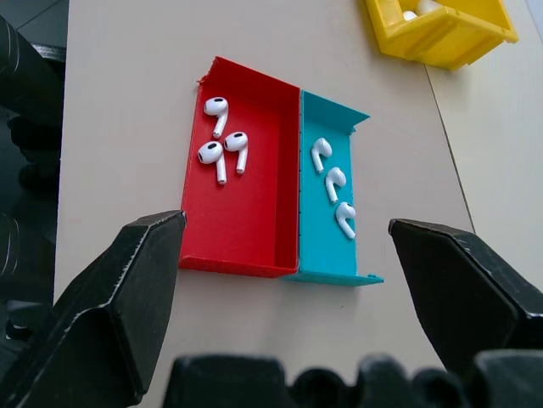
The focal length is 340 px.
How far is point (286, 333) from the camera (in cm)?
22.5
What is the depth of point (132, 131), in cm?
22.9
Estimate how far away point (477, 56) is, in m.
0.415
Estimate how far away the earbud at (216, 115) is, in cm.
24.9
